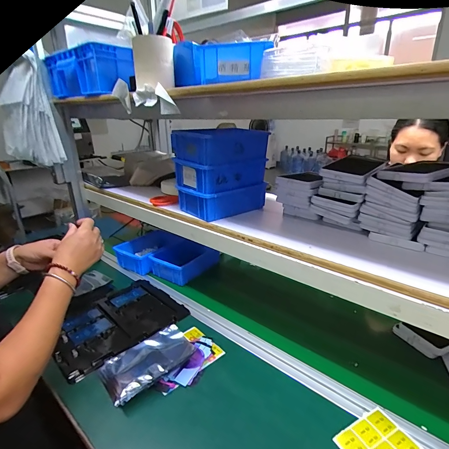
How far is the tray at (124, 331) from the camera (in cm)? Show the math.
Opposite edges: (55, 362), (168, 294)
Physical size ≈ 30.5 cm
Apparent size = √((168 − 55)² + (362 − 294)²) = 132 px
Focal length ≈ 290 px
Distance from the camera = focal length × physical size / apparent size = 290 × 30.5 / 132 = 67.0 cm
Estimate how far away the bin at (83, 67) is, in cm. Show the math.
Opposite edges: (47, 73), (134, 64)
Physical size ≈ 22.9 cm
Apparent size = √((134 − 47)² + (73 − 64)²) = 87 px
Distance from the camera = focal length × physical size / apparent size = 290 × 22.9 / 87 = 76.3 cm
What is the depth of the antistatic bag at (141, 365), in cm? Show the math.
Opposite edges: (105, 389), (183, 334)
Physical size ≈ 17.9 cm
Apparent size = √((183 − 105)² + (389 − 334)²) = 95 px
Distance from the camera = focal length × physical size / apparent size = 290 × 17.9 / 95 = 54.6 cm
